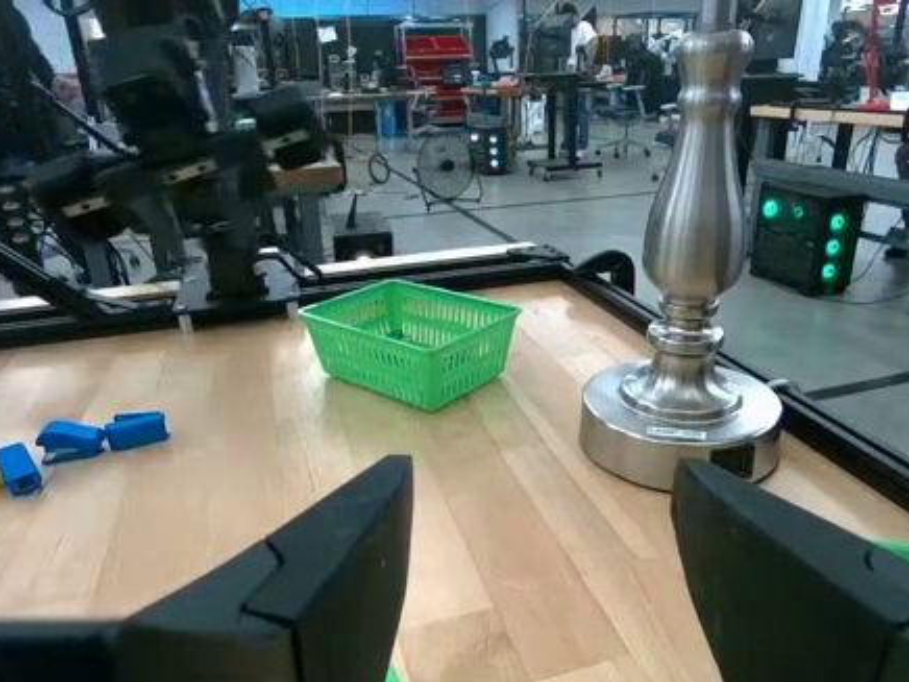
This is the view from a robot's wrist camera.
Please say if the green bin at (409,363) is on the left or right of the tool.
For the green bin at (409,363), it's left.
How far does the camera sit from the green bin at (409,363)?
488 millimeters, roughly.
